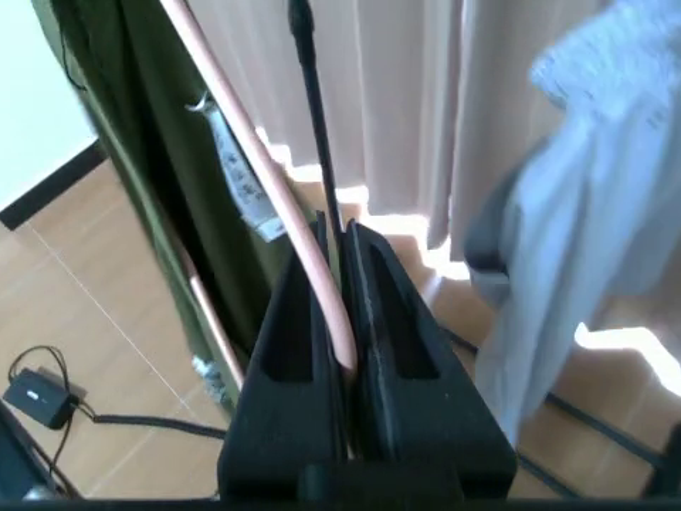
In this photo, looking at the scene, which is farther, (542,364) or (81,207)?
(81,207)

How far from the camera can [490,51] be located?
2.226ft

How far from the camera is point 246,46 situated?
1.001m

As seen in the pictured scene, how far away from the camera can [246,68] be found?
1.079 metres

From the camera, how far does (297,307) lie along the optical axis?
101 millimetres

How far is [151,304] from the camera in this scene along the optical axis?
139.4cm

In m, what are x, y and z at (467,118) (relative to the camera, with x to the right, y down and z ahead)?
(0.208, -0.226, 0.785)

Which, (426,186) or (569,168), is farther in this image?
(426,186)

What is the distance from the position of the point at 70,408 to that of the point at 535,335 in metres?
1.278

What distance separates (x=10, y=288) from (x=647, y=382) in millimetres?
1876

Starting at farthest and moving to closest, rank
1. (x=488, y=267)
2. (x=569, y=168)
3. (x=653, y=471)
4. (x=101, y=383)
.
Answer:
(x=101, y=383) → (x=653, y=471) → (x=488, y=267) → (x=569, y=168)

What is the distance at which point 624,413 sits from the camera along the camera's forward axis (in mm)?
975

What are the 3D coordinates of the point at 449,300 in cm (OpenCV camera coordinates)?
(26.0, 10.9, 114.4)

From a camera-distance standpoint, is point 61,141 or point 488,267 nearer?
point 488,267

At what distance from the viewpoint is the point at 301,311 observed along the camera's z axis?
3.95 inches

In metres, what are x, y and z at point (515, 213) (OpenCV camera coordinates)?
(0.107, -0.025, 0.294)

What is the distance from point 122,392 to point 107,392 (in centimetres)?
5.1

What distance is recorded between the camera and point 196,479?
1.089 meters

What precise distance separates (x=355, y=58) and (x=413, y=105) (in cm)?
13.4

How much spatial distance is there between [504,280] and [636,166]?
0.398ft

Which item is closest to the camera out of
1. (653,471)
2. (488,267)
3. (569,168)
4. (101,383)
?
(569,168)

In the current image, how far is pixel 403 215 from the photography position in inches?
45.75

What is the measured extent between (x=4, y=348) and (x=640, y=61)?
5.703 ft
